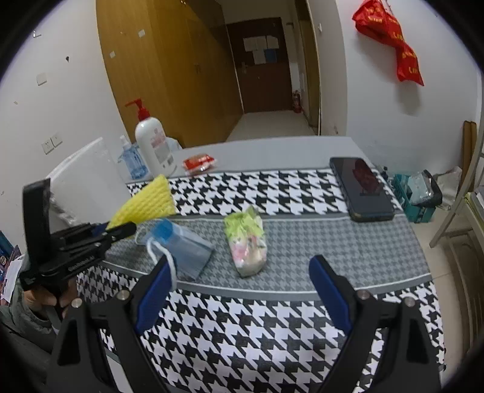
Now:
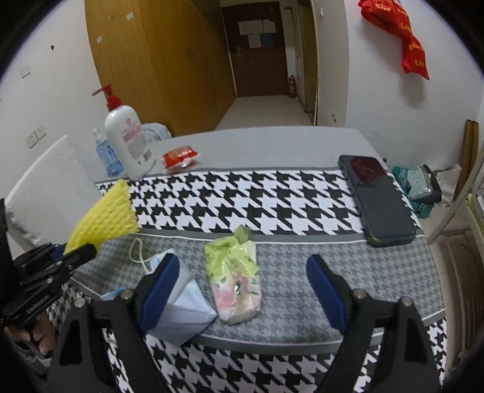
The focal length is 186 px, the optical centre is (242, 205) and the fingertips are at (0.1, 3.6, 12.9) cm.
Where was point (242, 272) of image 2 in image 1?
[252, 234]
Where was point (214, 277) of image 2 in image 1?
[232, 236]
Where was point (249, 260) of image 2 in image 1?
[257, 227]
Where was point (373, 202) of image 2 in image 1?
[357, 190]
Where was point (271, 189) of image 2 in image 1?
[274, 184]
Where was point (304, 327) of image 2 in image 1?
[301, 279]
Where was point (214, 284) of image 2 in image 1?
[232, 241]
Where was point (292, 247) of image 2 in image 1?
[290, 222]
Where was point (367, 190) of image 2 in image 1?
[352, 182]
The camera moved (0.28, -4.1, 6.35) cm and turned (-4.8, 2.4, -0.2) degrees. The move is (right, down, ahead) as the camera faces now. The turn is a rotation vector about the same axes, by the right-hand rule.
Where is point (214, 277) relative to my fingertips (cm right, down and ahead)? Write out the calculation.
Same point in image 1: (232, 236)
Lens distortion: small
Corrected for the turn = (232, 236) rotated by (4.8, -2.4, 0.2) degrees = (224, 220)
Disparity in y = 220 - 277 = -57 px
Pixels from centre = 220 - 205 = 15 px
Depth = (focal length · move down - pixels from centre · move ahead) / disparity = (186 · (-4.1) - 15 · 6.35) / (-57) = (-762.6 - 95.25) / (-57) = -857.85 / (-57) = 15.1 cm
Right of the camera ≈ -2.4 cm
Down from the camera ≈ 6.2 cm
From the fingertips = (right, down, depth) - fingertips = (-2.4, 6.2, 15.1) - (0.1, 3.6, 12.9) = (-2.5, 2.6, 2.2) cm
Between the fingers? no
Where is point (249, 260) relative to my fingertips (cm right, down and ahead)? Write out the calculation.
Same point in image 1: (257, 227)
Lens distortion: small
Corrected for the turn = (257, 227) rotated by (4.8, -2.4, 0.2) degrees = (249, 211)
Disparity in y = 211 - 260 = -49 px
Pixels from centre = 211 - 205 = 6 px
Depth = (focal length · move down - pixels from centre · move ahead) / disparity = (186 · (-4.1) - 6 · 6.35) / (-49) = (-762.6 - 38.1) / (-49) = -800.7 / (-49) = 16.3 cm
Right of the camera = (x - centre x) · depth / focal length = (249 - 242) · 16.3 / 186 = 0.6 cm
Down from the camera = (y - centre y) · depth / focal length = (260 - 205) · 16.3 / 186 = 4.8 cm
From the fingertips = (right, down, depth) - fingertips = (0.6, 4.8, 16.3) - (0.1, 3.6, 12.9) = (0.5, 1.2, 3.4) cm
Between the fingers? no
